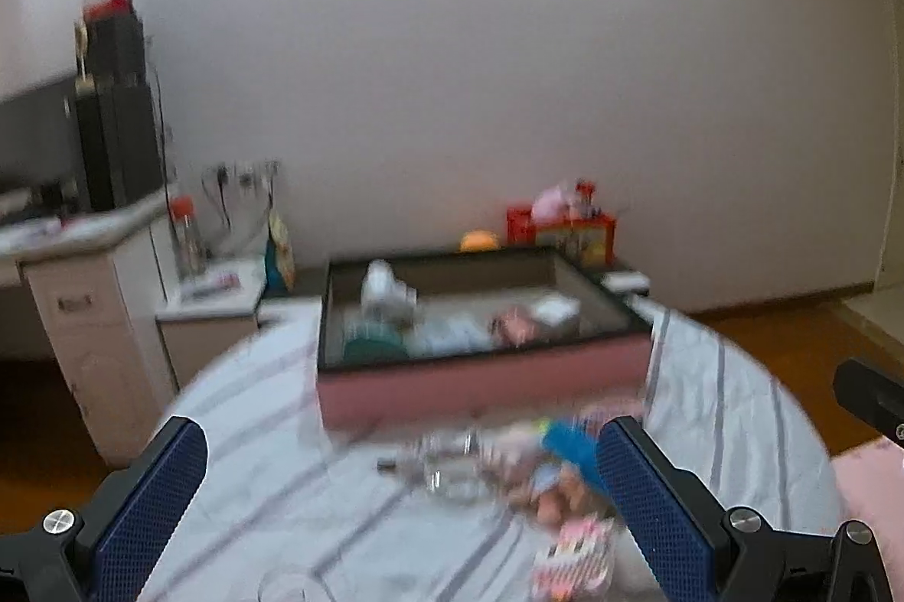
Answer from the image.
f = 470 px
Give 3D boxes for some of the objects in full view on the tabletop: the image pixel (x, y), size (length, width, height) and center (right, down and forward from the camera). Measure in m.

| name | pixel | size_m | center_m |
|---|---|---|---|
| clear plastic object | [448, 465] | [0.064, 0.063, 0.017] | [-0.012, 0.105, 0.302] |

